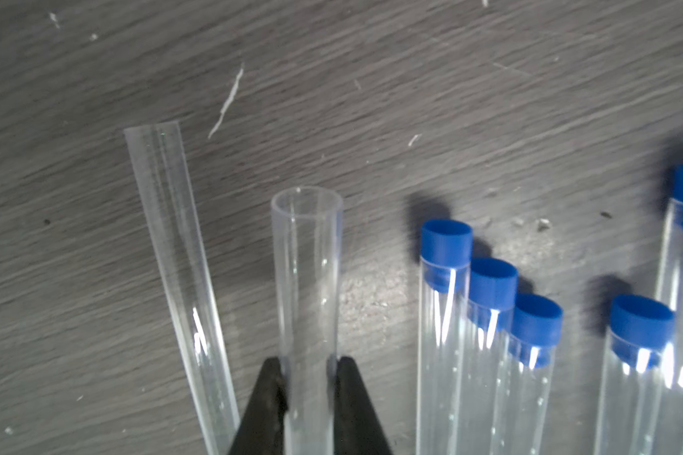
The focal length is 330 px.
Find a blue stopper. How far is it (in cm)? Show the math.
Location: (536, 321)
Edge pixels: (533, 345), (540, 296)
Span in the image = √((540 - 533)² + (345 - 296)²) = 49 px
True span ≈ 1.6 cm
Distance from the camera = focal length × true span / span in the image = 330 × 1.6 / 49 = 10.8 cm
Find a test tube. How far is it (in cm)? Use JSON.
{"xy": [447, 235], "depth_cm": 10.2}
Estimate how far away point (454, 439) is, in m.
0.14
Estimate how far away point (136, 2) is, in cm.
10.0
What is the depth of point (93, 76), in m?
0.10
